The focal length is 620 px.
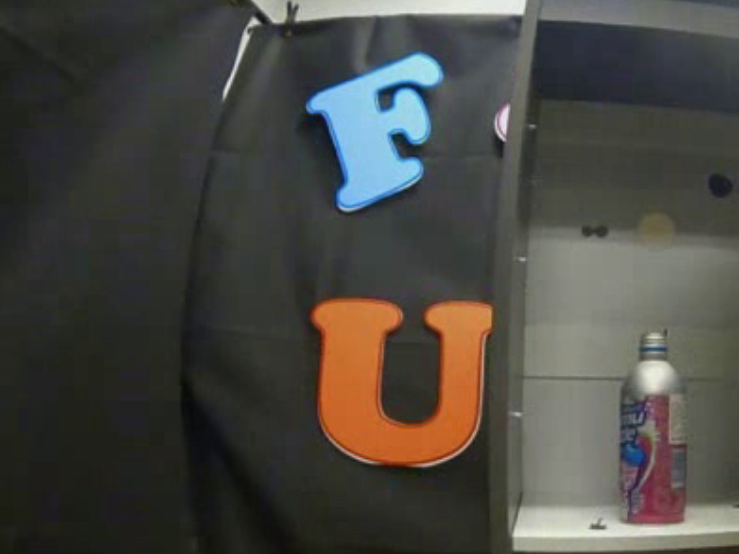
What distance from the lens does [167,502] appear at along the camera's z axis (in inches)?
35.15

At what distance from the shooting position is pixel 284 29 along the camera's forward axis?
126.0cm

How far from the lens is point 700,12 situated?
0.531 metres

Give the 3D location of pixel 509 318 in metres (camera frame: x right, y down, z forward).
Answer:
(0.107, 0.036, 0.453)

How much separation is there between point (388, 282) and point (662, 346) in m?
0.587

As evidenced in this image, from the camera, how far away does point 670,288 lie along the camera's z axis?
70.0 cm

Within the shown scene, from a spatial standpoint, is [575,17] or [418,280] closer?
[575,17]

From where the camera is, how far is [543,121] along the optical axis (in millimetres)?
808

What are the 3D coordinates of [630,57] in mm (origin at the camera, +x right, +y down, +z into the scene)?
(276, -300, 621)

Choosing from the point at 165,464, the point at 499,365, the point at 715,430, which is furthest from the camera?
the point at 165,464

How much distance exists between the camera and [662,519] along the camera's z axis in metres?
0.432

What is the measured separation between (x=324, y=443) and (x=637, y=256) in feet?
1.955

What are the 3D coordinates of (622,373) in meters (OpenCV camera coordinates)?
(0.309, 0.136, 0.687)

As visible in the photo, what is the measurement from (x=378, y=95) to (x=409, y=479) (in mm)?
790

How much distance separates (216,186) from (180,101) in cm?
19.8

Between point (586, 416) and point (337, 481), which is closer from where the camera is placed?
point (586, 416)

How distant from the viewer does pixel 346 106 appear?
3.794 feet

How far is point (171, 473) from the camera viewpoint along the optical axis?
0.916 meters

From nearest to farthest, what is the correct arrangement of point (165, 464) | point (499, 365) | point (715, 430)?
point (499, 365)
point (715, 430)
point (165, 464)

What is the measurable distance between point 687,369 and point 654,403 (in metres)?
0.263

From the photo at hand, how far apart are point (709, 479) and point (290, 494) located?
0.663 metres

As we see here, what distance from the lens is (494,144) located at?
3.484ft

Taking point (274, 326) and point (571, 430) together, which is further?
point (274, 326)
